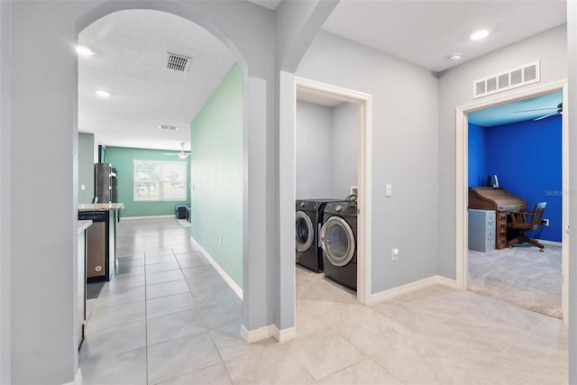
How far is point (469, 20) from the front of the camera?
213 cm

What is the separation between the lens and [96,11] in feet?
4.69

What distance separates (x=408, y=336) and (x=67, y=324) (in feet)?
7.12

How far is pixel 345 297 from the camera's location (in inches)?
106

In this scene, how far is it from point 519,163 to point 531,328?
4.83 meters

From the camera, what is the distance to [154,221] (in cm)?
859

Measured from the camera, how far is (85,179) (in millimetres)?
6582

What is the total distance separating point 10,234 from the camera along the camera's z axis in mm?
1248

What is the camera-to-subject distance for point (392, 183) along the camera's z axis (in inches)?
107

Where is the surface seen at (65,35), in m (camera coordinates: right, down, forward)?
(-1.14, -0.80, 1.34)

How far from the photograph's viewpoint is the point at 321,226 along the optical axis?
3369mm

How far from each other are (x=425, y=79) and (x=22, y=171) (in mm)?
3507

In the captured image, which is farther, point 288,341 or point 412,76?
point 412,76

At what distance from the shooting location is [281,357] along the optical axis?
1.73m

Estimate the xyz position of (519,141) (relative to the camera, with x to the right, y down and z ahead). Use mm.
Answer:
(4872, -1083, 5516)

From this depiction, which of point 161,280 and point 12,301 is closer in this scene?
point 12,301

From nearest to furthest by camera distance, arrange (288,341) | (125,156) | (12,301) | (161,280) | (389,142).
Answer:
(12,301) → (288,341) → (389,142) → (161,280) → (125,156)

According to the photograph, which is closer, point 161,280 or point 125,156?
point 161,280

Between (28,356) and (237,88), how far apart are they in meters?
2.53

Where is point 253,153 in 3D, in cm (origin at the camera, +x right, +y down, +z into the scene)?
(-25, -28, 188)

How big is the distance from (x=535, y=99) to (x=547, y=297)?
324cm

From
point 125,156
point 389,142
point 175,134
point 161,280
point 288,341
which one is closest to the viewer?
point 288,341

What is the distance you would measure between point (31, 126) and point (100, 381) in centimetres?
145
